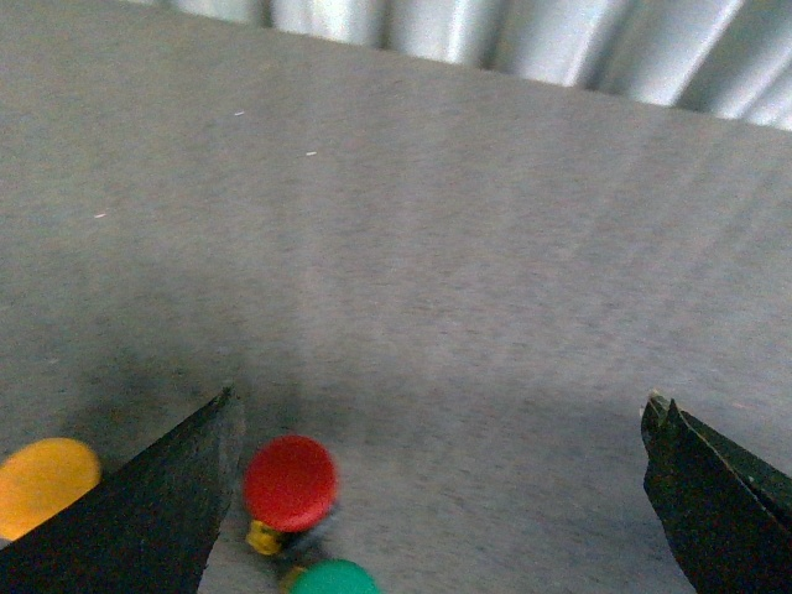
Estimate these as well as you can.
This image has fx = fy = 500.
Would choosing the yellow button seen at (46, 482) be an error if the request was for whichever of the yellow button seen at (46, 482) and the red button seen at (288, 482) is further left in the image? No
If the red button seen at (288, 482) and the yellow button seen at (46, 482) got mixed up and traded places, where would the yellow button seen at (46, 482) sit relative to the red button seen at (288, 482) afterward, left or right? Right
